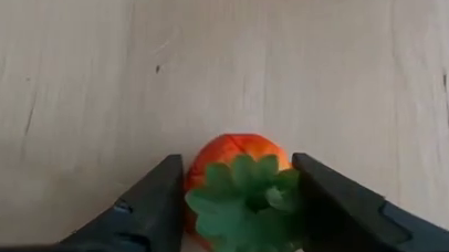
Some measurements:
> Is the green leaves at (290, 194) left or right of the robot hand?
right
